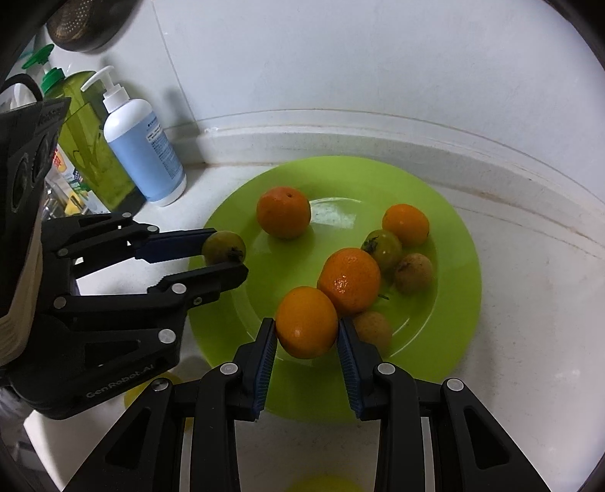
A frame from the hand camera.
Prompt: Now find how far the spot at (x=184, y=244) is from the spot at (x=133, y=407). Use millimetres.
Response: About 105 mm.

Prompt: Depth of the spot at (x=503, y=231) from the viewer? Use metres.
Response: About 0.171 m.

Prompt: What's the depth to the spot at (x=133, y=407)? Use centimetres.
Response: About 4.7 cm.

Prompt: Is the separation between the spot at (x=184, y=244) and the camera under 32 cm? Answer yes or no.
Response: Yes.

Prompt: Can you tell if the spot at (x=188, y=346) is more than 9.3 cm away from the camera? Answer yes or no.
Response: Yes.

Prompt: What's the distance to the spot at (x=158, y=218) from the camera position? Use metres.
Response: About 0.242 m.

